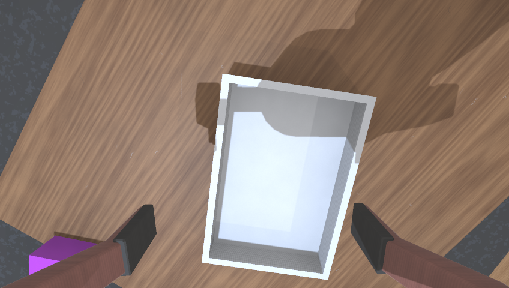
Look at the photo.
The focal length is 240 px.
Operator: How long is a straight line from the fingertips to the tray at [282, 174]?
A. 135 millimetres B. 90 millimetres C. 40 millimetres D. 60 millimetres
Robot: B
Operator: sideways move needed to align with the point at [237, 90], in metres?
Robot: left 0.013 metres
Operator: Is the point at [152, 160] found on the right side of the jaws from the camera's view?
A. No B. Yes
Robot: A
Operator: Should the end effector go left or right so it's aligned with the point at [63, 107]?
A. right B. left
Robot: B
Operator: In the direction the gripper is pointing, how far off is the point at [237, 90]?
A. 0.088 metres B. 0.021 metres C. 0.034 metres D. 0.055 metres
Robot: A
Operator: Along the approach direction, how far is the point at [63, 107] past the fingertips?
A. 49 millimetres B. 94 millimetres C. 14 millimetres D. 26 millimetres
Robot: B
